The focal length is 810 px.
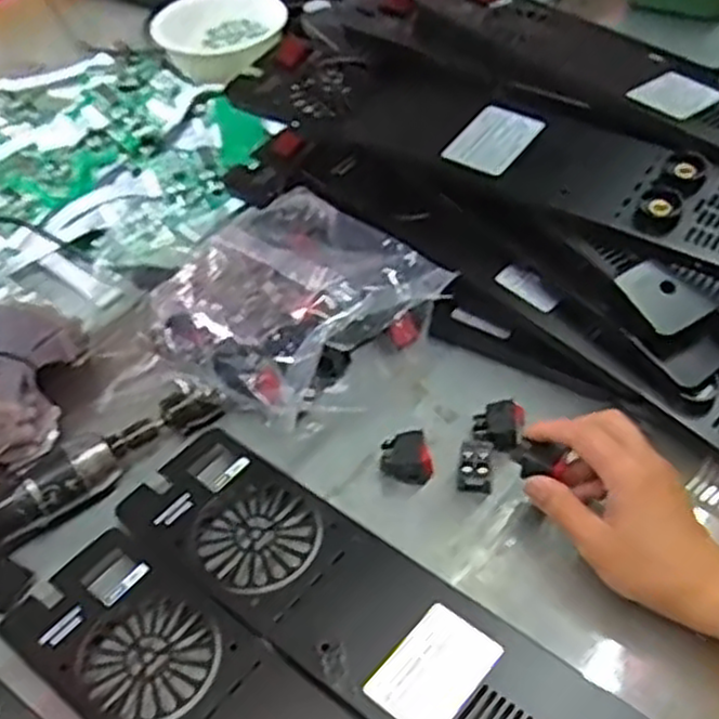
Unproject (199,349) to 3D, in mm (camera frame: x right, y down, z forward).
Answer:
(-117, -6, 612)

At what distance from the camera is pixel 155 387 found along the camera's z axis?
1.993ft

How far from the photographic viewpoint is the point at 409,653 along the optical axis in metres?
0.464

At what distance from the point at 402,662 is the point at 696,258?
327 mm

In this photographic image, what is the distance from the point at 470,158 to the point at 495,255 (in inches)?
3.03

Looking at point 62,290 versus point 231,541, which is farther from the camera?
point 62,290

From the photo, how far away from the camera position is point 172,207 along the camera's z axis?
77.9 cm

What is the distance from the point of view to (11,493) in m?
0.533

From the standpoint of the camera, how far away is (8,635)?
49.3 centimetres

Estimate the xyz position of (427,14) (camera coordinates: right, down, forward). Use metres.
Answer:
(0.059, -0.286, 0.722)

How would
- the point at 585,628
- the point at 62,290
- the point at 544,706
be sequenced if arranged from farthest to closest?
the point at 62,290 → the point at 585,628 → the point at 544,706

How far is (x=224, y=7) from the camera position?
0.984 metres

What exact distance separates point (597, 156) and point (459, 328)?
16.3cm

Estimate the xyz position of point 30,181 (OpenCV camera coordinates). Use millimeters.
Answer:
(-307, -163, 811)

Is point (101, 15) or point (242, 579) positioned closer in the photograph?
point (242, 579)

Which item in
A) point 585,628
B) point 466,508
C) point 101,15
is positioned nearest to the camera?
point 585,628

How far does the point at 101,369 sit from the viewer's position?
65.1 cm

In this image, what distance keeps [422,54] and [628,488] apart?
418 millimetres

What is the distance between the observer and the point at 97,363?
652 millimetres

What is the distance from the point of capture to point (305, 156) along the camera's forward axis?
2.457ft

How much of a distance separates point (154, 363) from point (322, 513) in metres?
0.173

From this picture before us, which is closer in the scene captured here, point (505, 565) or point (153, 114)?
point (505, 565)

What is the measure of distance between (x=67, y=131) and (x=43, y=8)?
0.402m
